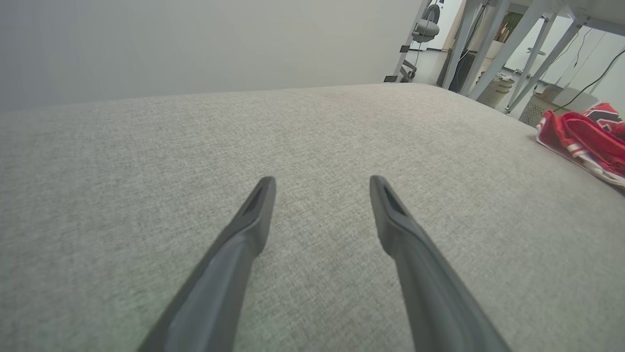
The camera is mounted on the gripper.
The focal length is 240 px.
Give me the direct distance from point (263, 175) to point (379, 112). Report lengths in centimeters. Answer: 18 cm.
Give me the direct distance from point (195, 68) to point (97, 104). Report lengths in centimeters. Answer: 28 cm.
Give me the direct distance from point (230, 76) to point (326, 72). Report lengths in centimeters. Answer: 25 cm.
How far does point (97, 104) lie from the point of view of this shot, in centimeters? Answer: 18 cm.
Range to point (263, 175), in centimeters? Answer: 14 cm.
